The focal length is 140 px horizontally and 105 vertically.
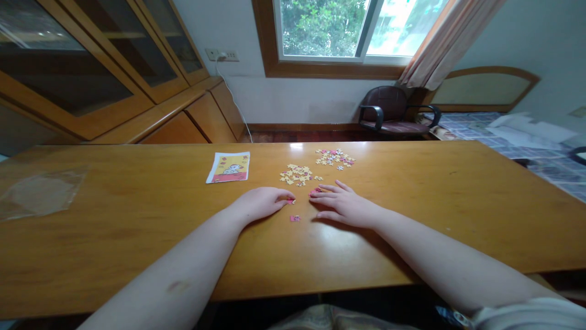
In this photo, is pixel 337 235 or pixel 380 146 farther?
pixel 380 146

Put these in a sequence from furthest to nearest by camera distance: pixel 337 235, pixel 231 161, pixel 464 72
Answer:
pixel 464 72 > pixel 231 161 > pixel 337 235

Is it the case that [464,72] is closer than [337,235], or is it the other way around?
[337,235]

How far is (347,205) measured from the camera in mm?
271

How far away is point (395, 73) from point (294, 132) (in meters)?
1.265

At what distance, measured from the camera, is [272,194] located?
306 mm

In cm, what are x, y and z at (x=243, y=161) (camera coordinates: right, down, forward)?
(-15.8, -1.7, 47.8)

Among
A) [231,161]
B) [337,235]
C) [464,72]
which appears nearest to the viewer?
[337,235]

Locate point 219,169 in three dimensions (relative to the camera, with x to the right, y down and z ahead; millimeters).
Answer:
(-218, 19, 449)

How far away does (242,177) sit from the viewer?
1.398 feet

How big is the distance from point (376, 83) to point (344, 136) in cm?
75.5

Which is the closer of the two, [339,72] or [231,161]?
[231,161]

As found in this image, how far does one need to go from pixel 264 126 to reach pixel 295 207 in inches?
68.16

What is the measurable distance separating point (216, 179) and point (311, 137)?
1.561 metres

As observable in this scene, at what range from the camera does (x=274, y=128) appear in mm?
1846

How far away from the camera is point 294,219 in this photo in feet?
1.061

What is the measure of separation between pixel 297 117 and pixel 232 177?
164.3 centimetres

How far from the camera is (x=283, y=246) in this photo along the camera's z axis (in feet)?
0.926

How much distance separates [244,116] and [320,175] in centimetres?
162.3

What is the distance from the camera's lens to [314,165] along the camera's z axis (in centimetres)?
45.2

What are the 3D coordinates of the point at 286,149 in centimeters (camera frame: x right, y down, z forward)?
(-2.0, -7.5, 51.8)

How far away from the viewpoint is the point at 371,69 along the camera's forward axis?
126.4 centimetres

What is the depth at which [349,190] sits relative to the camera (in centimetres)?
32.6
